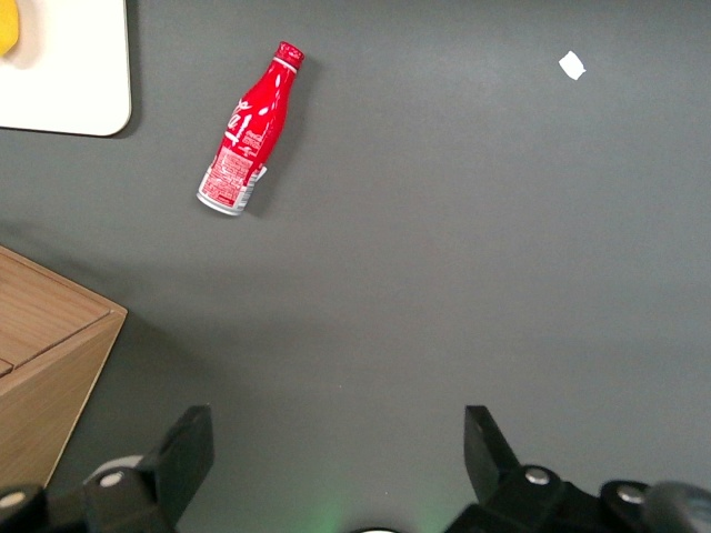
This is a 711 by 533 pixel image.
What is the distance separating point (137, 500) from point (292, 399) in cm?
49.3

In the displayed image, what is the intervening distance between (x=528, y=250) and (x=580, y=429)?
0.27m

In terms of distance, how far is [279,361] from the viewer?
549 mm

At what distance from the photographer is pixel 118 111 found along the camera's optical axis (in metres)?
0.47

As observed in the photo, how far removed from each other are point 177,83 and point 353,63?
0.646ft

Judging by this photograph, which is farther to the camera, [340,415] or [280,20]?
[340,415]

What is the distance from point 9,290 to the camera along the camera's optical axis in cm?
45.3

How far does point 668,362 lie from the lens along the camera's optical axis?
55.3cm

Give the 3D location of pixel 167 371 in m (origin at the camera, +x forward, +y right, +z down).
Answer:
(0.551, -0.250, 0.135)

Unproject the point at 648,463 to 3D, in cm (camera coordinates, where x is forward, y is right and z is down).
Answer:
(59.0, 40.0, 27.4)

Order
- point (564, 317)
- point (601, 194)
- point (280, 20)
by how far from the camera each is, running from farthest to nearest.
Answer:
point (564, 317) > point (601, 194) > point (280, 20)

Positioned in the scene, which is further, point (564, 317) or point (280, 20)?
point (564, 317)

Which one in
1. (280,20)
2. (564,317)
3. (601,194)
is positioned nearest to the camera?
(280,20)

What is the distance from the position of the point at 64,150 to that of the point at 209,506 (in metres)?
0.51

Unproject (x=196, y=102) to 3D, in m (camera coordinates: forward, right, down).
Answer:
(0.476, -0.184, -0.184)

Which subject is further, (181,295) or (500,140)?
(181,295)

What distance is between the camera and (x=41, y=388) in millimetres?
397

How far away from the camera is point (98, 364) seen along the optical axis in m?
0.51

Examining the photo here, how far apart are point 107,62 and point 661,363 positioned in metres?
0.76

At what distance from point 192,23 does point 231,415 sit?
47.4 cm

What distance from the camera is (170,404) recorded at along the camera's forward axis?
0.56 metres

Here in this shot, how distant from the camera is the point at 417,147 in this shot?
1.602ft

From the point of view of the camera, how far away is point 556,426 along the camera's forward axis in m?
0.57
